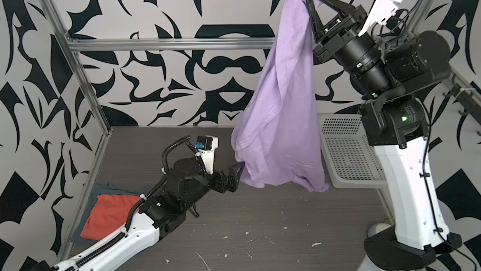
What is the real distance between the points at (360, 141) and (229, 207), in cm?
67.4
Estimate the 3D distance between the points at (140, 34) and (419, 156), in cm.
91.2
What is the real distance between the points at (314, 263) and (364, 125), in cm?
57.7
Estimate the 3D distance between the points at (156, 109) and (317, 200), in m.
0.79
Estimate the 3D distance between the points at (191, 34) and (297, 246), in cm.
82.3
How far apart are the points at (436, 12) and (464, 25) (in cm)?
13.3
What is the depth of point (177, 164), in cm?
56.3
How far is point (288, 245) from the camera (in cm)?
88.9
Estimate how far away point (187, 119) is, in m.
1.26
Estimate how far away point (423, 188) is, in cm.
41.6
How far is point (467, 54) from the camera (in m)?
0.72
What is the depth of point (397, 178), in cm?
43.2
